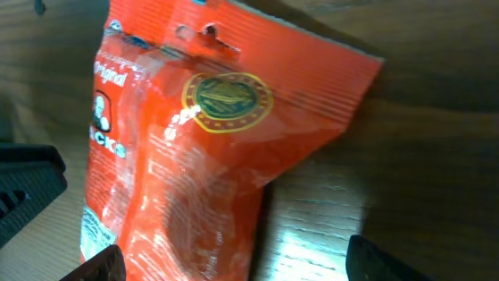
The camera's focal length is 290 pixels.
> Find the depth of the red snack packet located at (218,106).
3.5 in
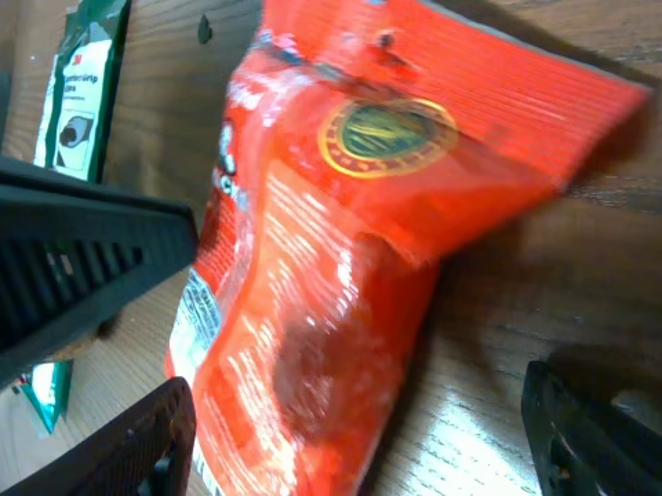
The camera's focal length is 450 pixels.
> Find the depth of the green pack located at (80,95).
11.5 in
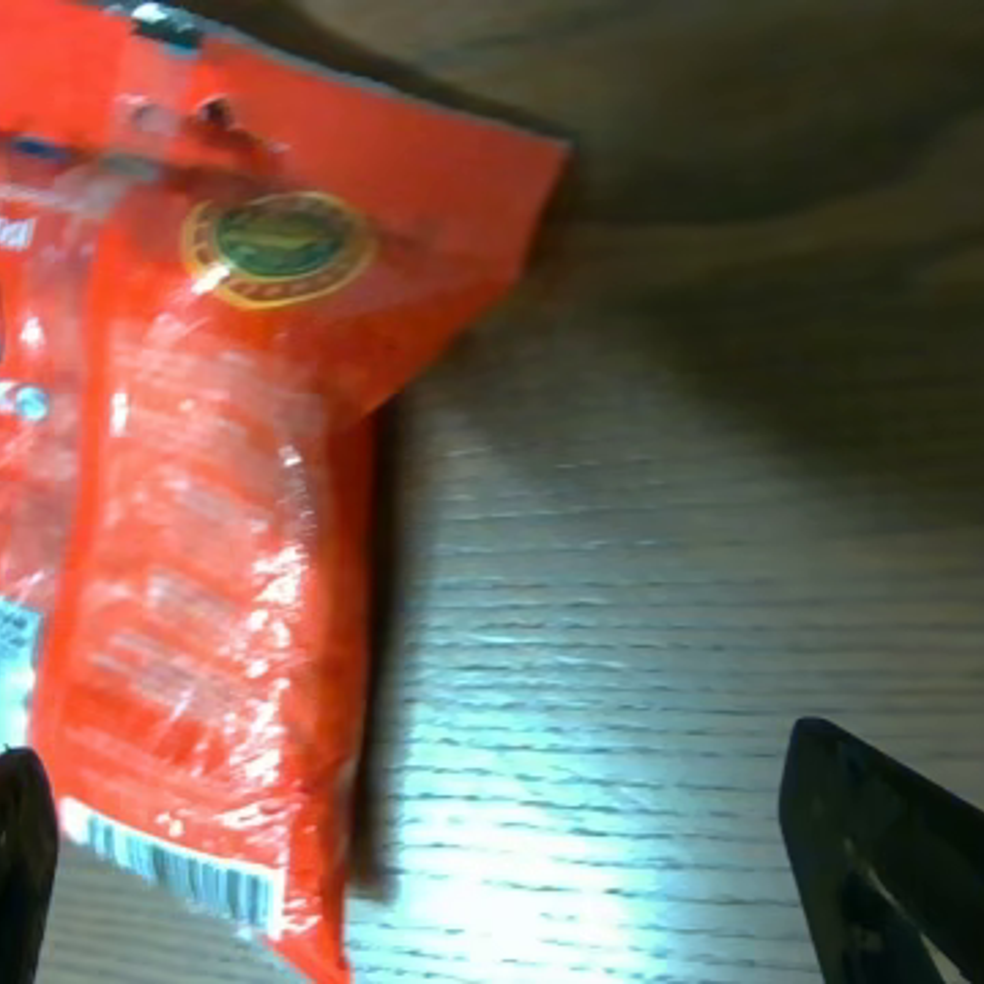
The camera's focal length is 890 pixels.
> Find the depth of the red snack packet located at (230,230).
5.3 in
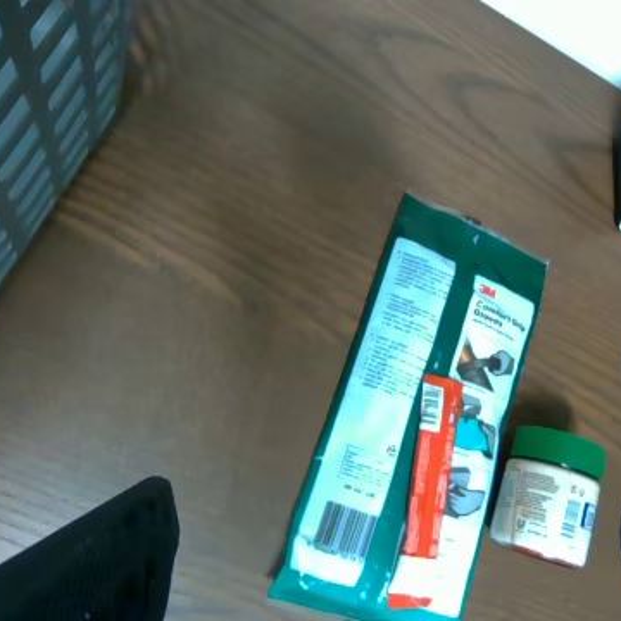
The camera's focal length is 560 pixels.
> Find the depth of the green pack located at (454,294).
17.0 in
